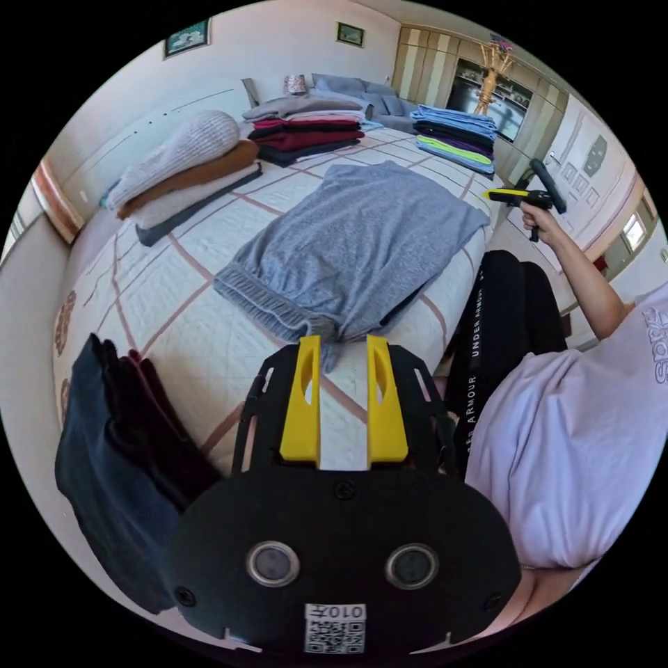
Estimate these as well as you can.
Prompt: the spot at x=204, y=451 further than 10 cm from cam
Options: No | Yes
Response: Yes

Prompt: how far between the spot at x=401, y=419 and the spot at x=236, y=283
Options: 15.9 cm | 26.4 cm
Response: 26.4 cm

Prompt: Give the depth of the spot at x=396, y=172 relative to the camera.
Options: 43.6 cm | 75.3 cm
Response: 43.6 cm

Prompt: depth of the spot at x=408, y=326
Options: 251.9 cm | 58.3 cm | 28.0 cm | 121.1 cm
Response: 28.0 cm

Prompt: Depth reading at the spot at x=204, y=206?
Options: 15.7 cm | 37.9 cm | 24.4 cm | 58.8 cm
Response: 37.9 cm

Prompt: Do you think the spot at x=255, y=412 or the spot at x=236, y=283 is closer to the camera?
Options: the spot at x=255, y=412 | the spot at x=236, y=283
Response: the spot at x=255, y=412

